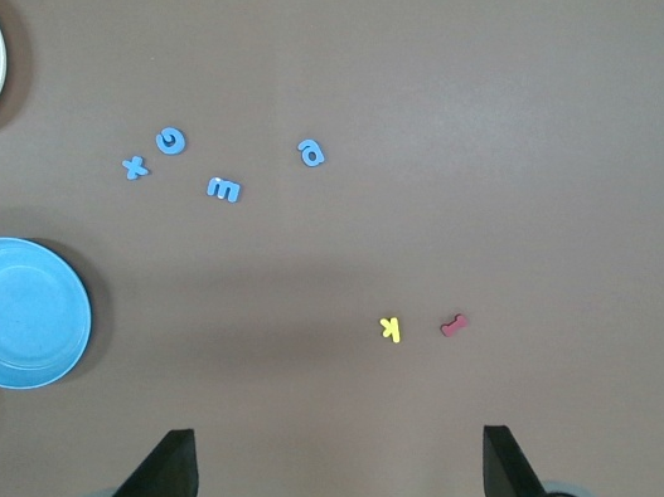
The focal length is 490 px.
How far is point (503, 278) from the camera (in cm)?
62.4
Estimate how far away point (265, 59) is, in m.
0.589
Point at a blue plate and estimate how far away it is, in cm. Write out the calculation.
Pixel: (29, 313)
Edges: (28, 242), (28, 388)
Size in pixels = 388 - 242 = 146 px
True size ≈ 19.3 cm
Depth = focal length × true size / size in pixels = 490 × 19.3 / 146 = 64.8 cm
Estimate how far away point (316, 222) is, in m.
0.617
